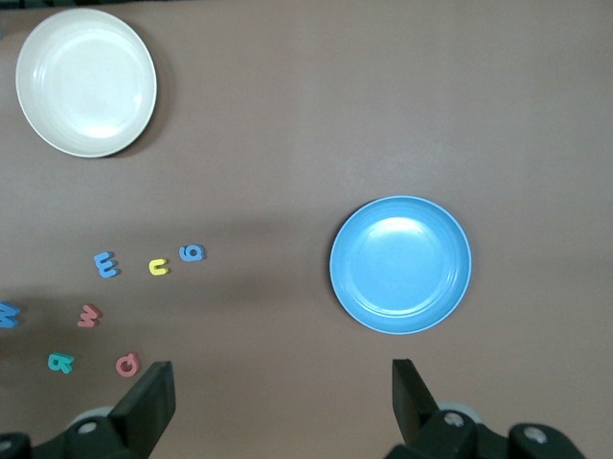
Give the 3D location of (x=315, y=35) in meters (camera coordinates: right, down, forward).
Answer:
(0.010, -0.273, 0.514)

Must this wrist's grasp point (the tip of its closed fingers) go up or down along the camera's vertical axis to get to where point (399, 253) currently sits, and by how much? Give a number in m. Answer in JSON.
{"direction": "up", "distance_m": 0.027}

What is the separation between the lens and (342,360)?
55.7 centimetres

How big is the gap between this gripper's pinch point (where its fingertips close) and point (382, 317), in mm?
395

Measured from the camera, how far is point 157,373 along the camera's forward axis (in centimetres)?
13.5

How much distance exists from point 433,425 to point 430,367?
495mm

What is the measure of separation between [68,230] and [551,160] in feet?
2.33

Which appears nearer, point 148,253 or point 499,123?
point 499,123

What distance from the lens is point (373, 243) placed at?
53.4cm

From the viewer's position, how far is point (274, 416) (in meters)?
0.57

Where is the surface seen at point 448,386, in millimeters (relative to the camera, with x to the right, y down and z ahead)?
(211, 235, 554)

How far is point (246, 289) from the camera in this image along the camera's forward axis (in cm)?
55.2

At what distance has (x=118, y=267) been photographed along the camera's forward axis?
55.5cm

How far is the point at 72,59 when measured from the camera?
52.2 centimetres

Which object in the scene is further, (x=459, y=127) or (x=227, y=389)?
(x=227, y=389)

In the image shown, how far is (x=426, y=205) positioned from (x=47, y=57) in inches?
22.58

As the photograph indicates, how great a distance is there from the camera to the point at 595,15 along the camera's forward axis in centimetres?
50.0

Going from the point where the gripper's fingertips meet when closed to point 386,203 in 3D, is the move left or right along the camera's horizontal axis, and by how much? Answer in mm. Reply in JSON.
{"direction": "right", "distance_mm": 119}

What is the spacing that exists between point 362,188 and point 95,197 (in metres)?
0.39

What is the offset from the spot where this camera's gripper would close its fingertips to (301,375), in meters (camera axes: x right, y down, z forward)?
(0.000, 0.160, 0.397)

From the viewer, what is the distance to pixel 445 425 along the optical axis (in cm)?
10.2

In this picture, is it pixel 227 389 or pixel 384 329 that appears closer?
pixel 384 329

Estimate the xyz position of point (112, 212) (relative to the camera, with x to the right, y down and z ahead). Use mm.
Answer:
(-291, -27, 547)

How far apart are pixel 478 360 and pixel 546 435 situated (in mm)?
514

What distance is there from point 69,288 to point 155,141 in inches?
10.33
